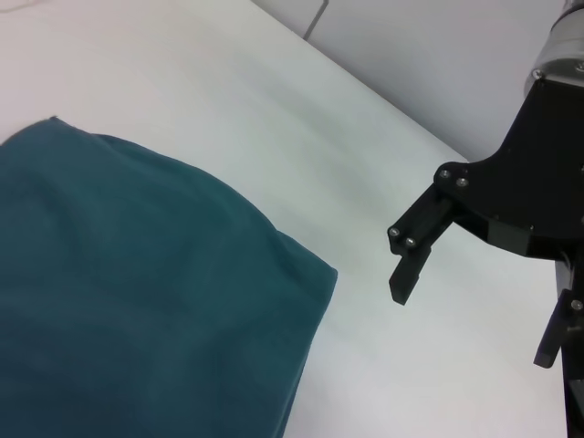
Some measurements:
pixel <163, 69> rearward offset from pixel <57, 265>:
23.6 cm
camera depth of the shirt at <137, 302>:
28.6 cm
larger camera distance pixel <48, 245> or pixel <487, 311>:
Pixel <487, 311>
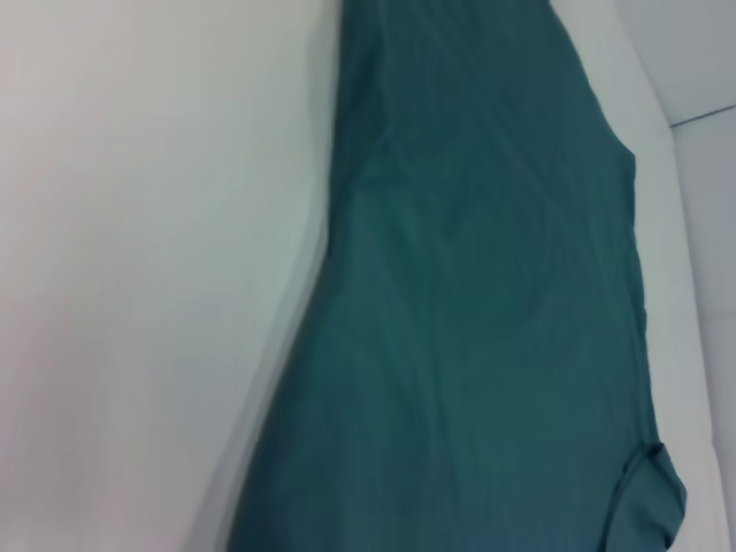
pixel <605, 268> rearward offset from the shirt at <483, 323>:
25.7 cm
camera depth of pixel <94, 467>:
18.8 cm
larger camera distance pixel <360, 237> or pixel <28, 170>:
Pixel <360, 237>
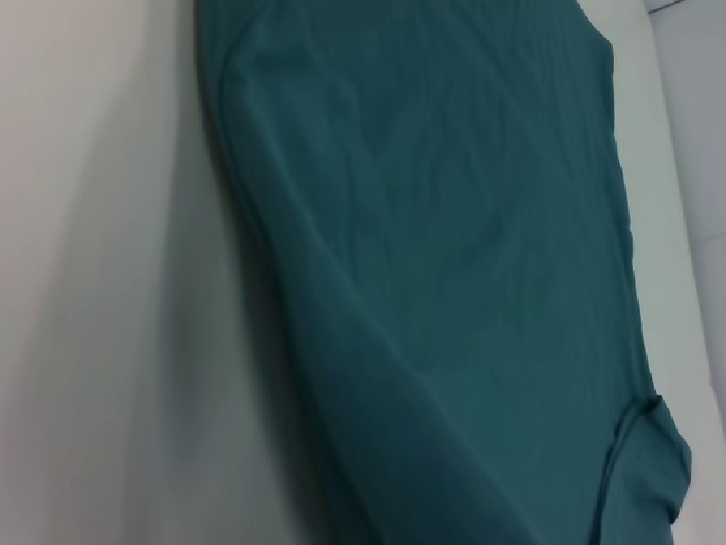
the folded sleeve at <640, 466> rearward offset from the shirt at <451, 244>:
16.1 cm
camera depth of pixel <711, 288>:
98.6 cm
larger camera distance pixel <536, 258> or pixel <56, 82>:
Pixel <536, 258>
